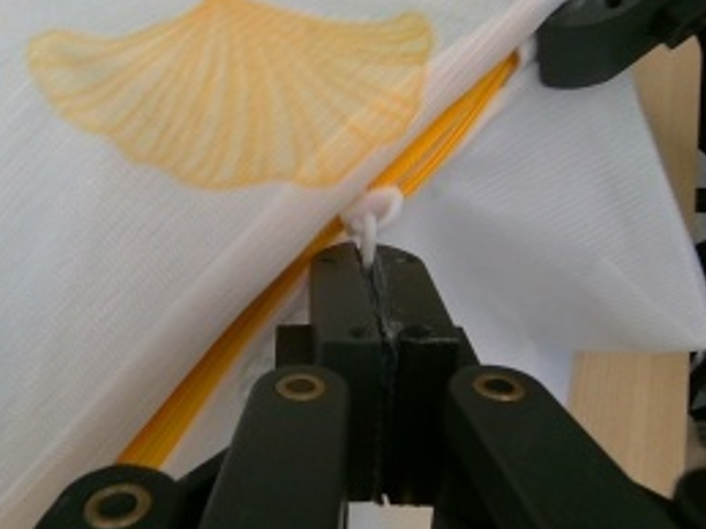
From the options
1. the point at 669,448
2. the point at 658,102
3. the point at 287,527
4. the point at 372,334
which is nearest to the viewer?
the point at 287,527

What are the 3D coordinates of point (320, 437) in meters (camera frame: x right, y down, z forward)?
(-0.004, 0.019, 0.063)

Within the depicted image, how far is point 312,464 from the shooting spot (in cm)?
6.0

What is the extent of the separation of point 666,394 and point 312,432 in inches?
7.95

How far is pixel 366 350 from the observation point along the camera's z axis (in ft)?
0.262

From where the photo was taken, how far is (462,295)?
0.164 metres

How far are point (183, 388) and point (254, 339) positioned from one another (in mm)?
17

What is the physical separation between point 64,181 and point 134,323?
0.026 metres

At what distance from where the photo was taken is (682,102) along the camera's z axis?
31.0 cm

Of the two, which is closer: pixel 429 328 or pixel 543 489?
pixel 543 489

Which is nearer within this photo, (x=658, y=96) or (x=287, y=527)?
(x=287, y=527)

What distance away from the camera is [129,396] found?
0.092 m

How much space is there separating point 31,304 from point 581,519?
8.0 cm

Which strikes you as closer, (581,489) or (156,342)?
(581,489)

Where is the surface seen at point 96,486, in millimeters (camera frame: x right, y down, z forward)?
(-26, 23, 57)

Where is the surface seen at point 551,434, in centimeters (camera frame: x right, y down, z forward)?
(2.1, 1.8, 6.3)

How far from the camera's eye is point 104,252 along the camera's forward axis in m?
0.092

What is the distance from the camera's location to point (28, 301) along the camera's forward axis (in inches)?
3.44

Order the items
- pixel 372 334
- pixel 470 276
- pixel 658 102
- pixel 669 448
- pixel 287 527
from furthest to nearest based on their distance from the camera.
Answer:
pixel 658 102 > pixel 669 448 > pixel 470 276 > pixel 372 334 > pixel 287 527

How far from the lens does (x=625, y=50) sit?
171 millimetres

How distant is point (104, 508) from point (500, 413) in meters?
0.043

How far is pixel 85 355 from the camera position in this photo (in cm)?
8.9
